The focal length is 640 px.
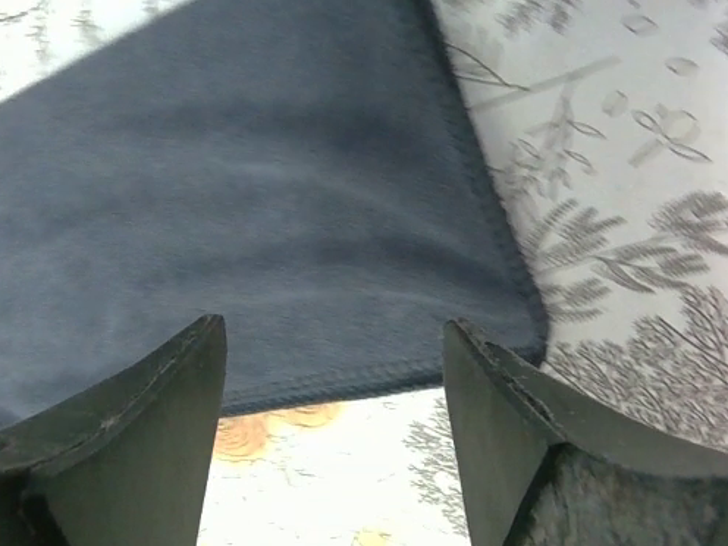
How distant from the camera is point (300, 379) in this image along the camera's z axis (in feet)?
0.80

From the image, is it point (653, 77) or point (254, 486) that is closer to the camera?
point (653, 77)

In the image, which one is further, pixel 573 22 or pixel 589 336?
pixel 589 336

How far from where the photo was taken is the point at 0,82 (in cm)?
24.2

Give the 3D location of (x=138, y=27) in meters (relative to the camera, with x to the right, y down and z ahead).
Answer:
(-0.078, -0.085, 0.214)

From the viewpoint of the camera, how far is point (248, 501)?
27.5 centimetres

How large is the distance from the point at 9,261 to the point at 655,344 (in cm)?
25.5

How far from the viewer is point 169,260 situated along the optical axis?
9.56 inches

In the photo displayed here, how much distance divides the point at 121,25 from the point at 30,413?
0.635 ft

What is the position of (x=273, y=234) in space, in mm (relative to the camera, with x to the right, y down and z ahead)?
(-32, -14, 224)

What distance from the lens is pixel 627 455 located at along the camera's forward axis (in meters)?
0.07

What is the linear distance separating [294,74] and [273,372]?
4.40 inches

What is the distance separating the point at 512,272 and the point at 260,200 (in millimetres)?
89

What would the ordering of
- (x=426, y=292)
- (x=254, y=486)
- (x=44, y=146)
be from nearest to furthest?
1. (x=426, y=292)
2. (x=44, y=146)
3. (x=254, y=486)

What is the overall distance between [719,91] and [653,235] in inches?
1.63

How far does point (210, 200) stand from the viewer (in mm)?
228

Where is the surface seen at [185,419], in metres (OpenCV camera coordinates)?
(-0.031, 0.025, 0.110)

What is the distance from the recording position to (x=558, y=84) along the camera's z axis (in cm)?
17.8

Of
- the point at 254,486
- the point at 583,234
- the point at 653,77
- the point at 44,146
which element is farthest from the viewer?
the point at 254,486

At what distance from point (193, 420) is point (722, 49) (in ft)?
0.51

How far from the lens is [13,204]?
0.26 metres

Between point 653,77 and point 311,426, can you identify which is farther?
point 311,426

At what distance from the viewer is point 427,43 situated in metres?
0.18
